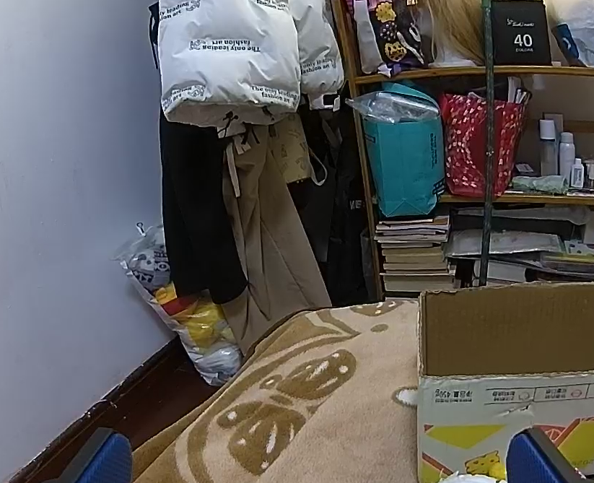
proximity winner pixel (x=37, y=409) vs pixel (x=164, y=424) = pixel (x=37, y=409)
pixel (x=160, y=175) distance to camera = 129.5 centimetres
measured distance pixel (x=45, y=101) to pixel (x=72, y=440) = 89.2 centimetres
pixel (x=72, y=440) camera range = 101.0 centimetres
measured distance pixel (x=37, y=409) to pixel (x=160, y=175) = 75.0 centimetres
